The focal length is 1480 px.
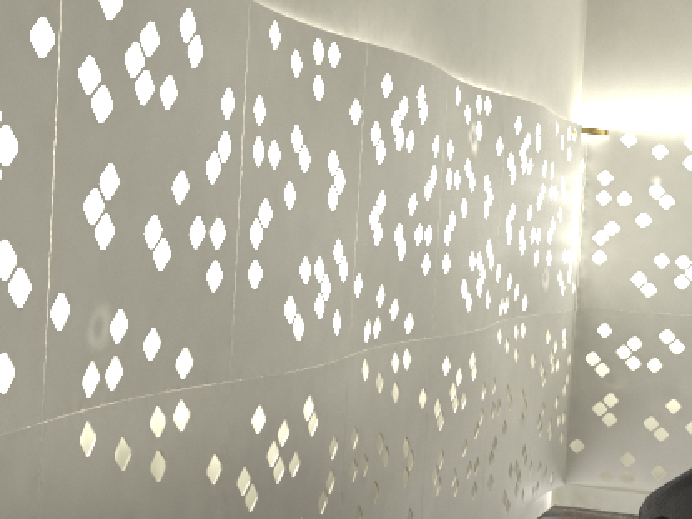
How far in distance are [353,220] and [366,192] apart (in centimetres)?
9

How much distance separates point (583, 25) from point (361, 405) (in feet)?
8.58

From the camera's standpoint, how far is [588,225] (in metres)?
5.30

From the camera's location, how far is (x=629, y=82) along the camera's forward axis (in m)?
5.39

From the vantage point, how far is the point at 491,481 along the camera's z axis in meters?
4.57

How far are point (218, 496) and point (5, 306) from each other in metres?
0.77

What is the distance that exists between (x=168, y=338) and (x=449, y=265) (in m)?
1.50

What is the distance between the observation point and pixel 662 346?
5203 mm

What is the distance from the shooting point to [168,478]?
2359mm

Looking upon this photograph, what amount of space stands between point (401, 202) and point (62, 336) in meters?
1.45

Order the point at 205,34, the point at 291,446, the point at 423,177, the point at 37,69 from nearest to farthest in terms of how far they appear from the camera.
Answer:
1. the point at 37,69
2. the point at 205,34
3. the point at 291,446
4. the point at 423,177

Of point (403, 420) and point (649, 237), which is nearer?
point (403, 420)

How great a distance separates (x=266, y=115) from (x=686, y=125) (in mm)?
3035

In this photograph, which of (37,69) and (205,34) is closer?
(37,69)

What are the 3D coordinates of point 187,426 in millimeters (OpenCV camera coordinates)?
(-260, 274, 2412)

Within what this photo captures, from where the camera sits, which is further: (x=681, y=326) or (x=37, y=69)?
(x=681, y=326)

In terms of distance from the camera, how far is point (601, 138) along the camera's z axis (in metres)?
5.29

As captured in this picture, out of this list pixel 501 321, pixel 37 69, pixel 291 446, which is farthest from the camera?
pixel 501 321

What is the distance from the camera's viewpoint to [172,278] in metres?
2.32

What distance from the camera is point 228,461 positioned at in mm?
2544

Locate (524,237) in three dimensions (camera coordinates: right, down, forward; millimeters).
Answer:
(550, -68, 4525)

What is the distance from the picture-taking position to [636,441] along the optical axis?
17.3 feet

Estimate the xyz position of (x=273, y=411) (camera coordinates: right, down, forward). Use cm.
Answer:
(-13, 28, 268)
